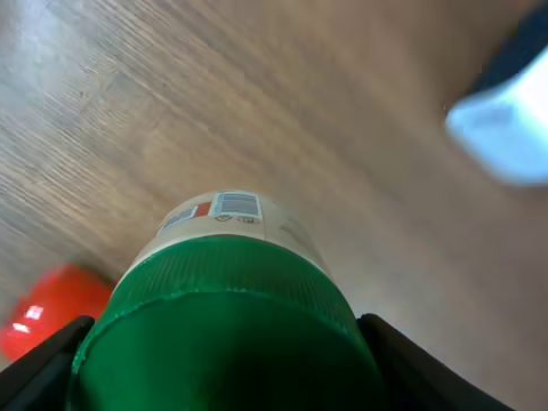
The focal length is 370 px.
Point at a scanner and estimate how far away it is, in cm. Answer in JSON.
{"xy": [536, 109], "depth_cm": 22.8}
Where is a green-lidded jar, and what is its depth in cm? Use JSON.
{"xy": [226, 331], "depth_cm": 7.2}
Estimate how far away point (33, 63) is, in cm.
22.2
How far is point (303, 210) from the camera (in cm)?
26.7
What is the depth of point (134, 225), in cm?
24.4
